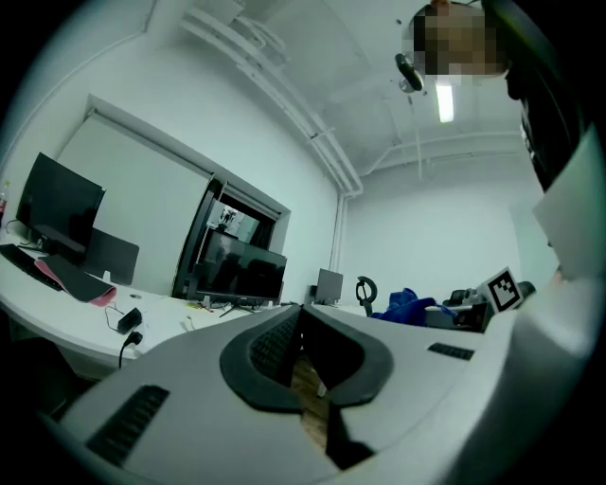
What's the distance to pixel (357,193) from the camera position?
94.2 inches
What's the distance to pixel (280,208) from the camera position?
61.7 inches
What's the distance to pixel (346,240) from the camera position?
99.8 inches
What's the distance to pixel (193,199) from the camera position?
37.2 inches
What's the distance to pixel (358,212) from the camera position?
100.6 inches
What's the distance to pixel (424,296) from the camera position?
59.9 inches
